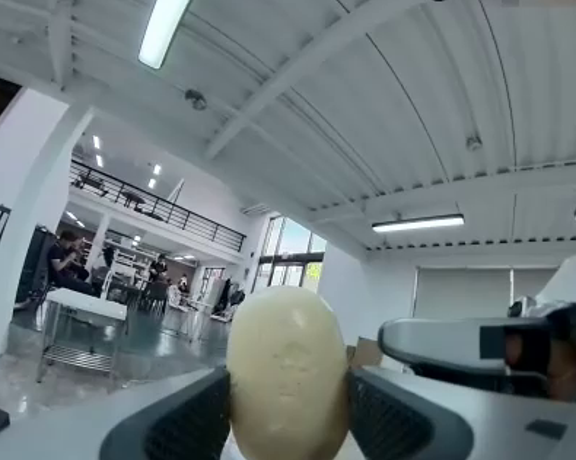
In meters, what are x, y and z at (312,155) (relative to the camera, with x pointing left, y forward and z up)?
(-0.274, 2.427, 0.837)

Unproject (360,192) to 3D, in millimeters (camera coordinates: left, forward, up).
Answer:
(-963, 2880, 507)

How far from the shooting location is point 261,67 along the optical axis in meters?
1.549

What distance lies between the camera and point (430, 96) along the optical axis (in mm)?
1392

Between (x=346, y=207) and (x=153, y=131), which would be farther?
(x=346, y=207)

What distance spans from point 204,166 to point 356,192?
1.944 m

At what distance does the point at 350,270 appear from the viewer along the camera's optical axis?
4.961m

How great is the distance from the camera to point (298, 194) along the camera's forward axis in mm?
3310

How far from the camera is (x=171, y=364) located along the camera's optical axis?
2040 millimetres

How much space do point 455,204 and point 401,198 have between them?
0.751 metres

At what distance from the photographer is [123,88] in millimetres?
1796

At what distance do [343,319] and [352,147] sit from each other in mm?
3753

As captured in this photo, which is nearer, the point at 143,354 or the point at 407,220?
the point at 143,354

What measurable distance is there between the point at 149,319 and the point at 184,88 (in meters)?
3.879

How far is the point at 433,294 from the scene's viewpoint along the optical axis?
11.876 feet

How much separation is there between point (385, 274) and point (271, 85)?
159.56 inches

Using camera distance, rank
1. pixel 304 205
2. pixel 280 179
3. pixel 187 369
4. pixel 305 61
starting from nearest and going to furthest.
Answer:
pixel 305 61 → pixel 187 369 → pixel 280 179 → pixel 304 205

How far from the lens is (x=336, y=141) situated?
2.151 metres

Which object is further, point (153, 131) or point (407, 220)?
point (407, 220)

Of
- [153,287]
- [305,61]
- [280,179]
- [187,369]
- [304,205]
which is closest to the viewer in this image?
[305,61]

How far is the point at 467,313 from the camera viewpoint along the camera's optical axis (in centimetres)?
310.0

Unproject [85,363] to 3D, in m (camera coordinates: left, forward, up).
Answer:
(1.768, 1.260, -1.087)

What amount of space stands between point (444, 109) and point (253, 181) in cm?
228.0
